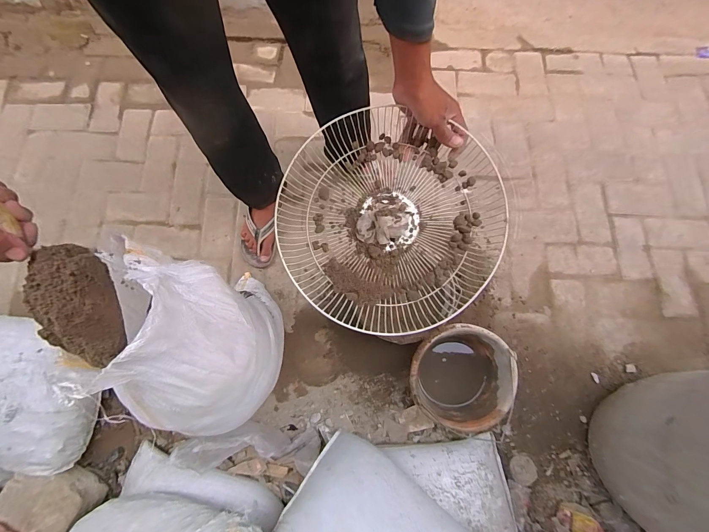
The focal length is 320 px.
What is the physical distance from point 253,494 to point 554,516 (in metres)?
0.707

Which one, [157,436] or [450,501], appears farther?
[157,436]

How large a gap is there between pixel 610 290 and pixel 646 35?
962mm

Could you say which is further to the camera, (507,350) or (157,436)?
(157,436)

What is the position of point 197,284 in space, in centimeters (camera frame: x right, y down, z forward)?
(-25.1, 2.9, 51.7)

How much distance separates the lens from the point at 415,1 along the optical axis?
392 millimetres

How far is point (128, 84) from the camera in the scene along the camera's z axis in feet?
3.623

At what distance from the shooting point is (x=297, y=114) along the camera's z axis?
3.578 ft

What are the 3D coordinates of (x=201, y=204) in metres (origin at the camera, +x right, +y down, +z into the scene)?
(-0.479, -0.192, 1.013)

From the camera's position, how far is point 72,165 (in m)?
1.041

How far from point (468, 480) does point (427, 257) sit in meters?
0.538

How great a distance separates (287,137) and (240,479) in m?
0.984

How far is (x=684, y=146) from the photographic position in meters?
1.026

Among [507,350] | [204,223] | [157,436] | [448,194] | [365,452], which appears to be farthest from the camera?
[204,223]

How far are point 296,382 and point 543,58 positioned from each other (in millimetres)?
1358

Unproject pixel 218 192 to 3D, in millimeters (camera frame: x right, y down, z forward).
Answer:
(-430, -234, 1022)

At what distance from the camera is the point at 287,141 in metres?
1.062

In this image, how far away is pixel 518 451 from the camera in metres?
0.818

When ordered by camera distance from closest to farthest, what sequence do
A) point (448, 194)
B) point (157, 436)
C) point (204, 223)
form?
point (448, 194) < point (157, 436) < point (204, 223)

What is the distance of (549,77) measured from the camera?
3.639 feet

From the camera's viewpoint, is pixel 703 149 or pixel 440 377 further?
pixel 703 149

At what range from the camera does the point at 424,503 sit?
0.624 m

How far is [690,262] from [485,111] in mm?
766
